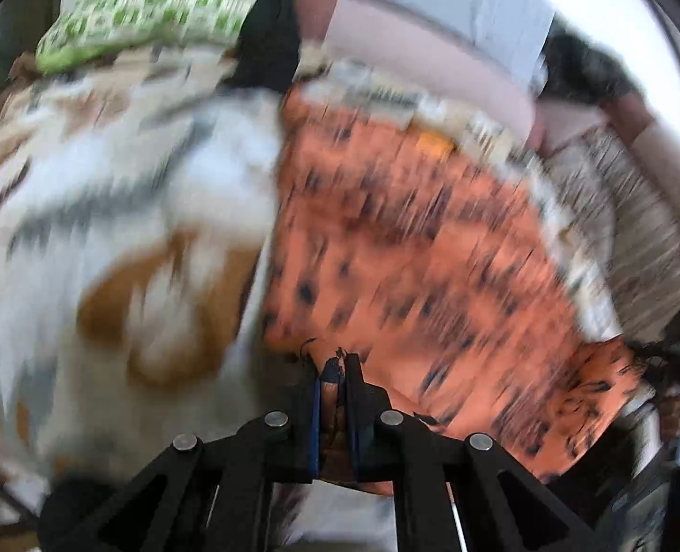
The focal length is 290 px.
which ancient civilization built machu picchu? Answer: the inca
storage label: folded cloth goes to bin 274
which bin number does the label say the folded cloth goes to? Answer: the label says it goes to bin 274.
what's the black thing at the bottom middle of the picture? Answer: it's a two-fingered gripper pinching the edge of some fabric.
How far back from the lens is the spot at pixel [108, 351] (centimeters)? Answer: The depth is 12.4 cm.
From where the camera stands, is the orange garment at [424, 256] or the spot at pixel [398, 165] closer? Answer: The orange garment at [424, 256], by the look of it.
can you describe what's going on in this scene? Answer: a black gripper is holding the edge of an orange cloth with dark markings, which is spread over a pale patterned fabric. there's a green and white patterned item at the top left, and part of a person seems to be visible at the top. the picture is quite blurry.
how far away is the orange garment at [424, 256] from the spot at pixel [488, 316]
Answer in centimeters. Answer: Around 9.4 cm, point to point.
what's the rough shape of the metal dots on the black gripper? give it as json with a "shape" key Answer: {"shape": "round"}
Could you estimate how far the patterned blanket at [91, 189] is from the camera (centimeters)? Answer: 17.2 cm or so.
